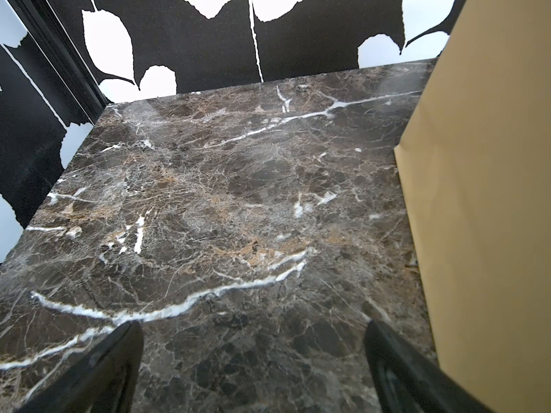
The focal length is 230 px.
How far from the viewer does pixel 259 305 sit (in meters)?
0.17

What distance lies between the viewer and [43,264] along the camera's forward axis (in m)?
0.19

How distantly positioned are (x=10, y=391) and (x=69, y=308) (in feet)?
0.17

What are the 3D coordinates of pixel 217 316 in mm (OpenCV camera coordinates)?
(-42, 73, 162)

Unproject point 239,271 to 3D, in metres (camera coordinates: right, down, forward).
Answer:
(-0.029, 0.048, 0.181)

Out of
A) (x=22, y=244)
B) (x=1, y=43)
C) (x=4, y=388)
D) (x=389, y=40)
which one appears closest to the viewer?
(x=4, y=388)

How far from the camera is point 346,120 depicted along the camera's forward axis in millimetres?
285

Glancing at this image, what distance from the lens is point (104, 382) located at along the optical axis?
0.07 meters

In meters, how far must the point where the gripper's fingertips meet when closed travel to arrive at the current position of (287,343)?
0.07

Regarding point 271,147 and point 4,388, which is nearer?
point 4,388

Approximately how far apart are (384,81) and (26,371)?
18.07 inches

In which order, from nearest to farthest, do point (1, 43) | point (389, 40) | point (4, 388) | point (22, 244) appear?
point (4, 388), point (22, 244), point (1, 43), point (389, 40)

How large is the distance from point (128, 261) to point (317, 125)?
24.3 cm

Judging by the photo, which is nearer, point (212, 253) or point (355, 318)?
point (355, 318)

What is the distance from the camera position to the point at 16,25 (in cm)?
27.3

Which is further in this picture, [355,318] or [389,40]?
[389,40]

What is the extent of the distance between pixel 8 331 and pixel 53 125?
288 mm

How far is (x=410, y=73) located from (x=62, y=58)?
52.4 cm

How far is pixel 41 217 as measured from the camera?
0.23 metres

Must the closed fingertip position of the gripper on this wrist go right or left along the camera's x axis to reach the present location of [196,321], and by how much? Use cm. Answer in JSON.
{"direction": "left", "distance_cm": 4.7}

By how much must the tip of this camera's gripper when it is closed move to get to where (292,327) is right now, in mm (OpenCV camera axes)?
(20, 26, 61)

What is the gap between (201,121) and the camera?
1.021 ft

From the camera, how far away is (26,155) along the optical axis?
0.27 metres

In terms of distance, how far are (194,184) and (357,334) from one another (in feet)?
0.62

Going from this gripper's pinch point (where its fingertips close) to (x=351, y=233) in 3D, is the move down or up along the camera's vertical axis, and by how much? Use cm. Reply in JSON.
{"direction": "up", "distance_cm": 2.8}

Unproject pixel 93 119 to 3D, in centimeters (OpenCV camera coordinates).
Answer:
(-33.1, -14.7, 38.7)

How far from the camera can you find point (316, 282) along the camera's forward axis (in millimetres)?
173
